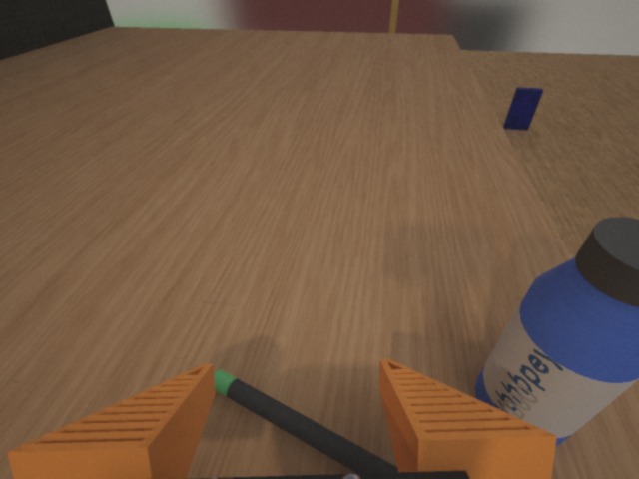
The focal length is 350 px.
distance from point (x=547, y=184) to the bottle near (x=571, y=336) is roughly 199.7 centimeters
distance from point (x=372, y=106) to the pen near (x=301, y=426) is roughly 44.8 centimeters
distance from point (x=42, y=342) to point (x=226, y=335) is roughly 11.1 centimeters
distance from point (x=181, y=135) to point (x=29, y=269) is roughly 23.7 centimeters
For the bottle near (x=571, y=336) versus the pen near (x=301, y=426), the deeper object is the pen.
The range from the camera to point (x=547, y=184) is 177.0 centimeters.
